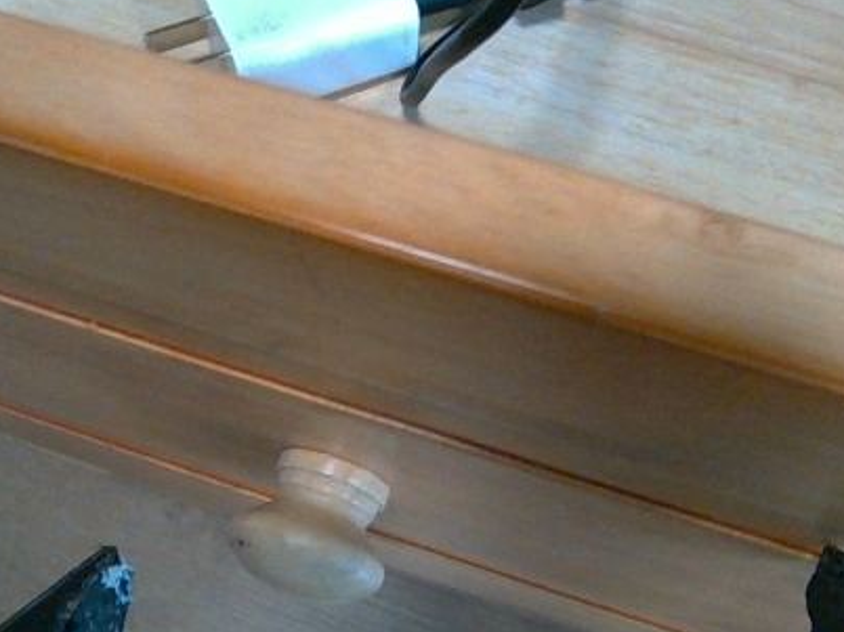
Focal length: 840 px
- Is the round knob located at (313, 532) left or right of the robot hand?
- Left.
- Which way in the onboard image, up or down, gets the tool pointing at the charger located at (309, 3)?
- Up.
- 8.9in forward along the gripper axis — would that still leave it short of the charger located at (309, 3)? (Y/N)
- N.
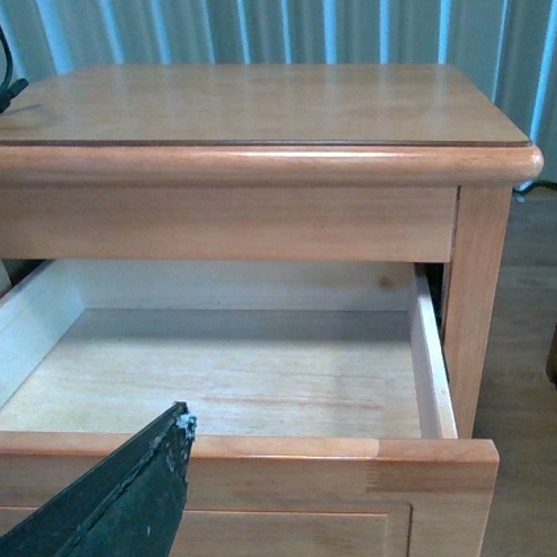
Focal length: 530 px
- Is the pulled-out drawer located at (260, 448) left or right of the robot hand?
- Left.
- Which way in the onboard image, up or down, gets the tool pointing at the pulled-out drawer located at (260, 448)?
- Down.
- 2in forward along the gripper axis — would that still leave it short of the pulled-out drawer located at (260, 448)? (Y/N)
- Y.
